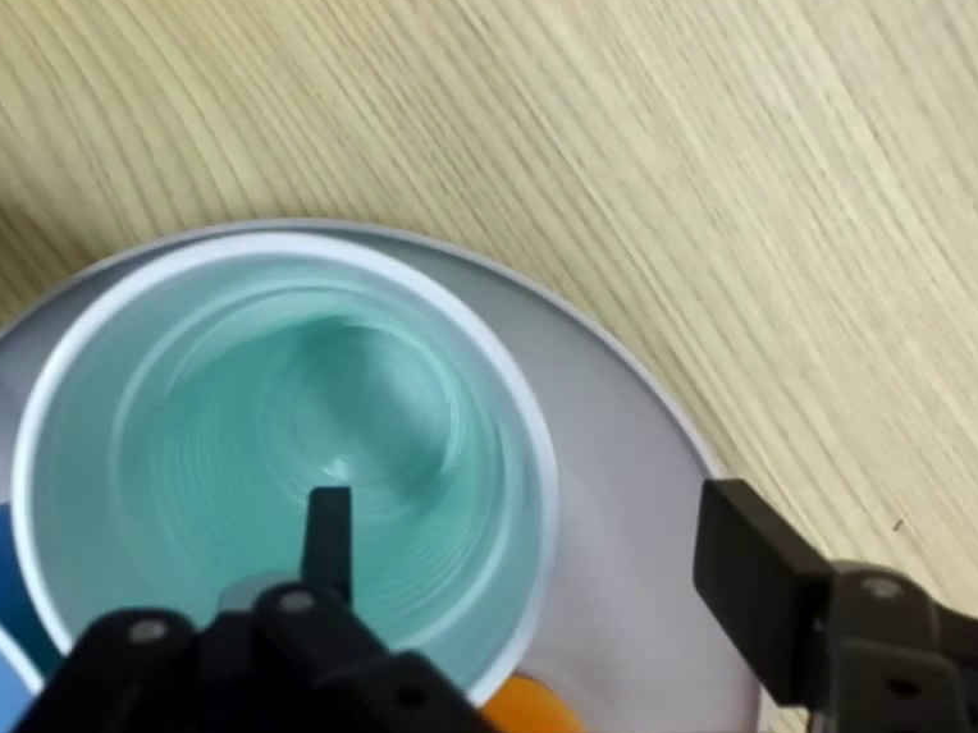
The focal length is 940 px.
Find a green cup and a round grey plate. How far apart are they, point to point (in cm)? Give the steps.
Green cup: pixel (277, 369), depth ≈ 25.2 cm
Round grey plate: pixel (630, 653), depth ≈ 27.8 cm
Gap across the image ≈ 13.1 cm
Depth gap = 27.8 - 25.2 = 2.6 cm
Total distance = √(gap across the image² + depth gap²) = √(13.1² + 2.6²) = 13.4 cm
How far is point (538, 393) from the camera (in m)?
0.26
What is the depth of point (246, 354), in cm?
23.3
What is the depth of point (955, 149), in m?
0.24
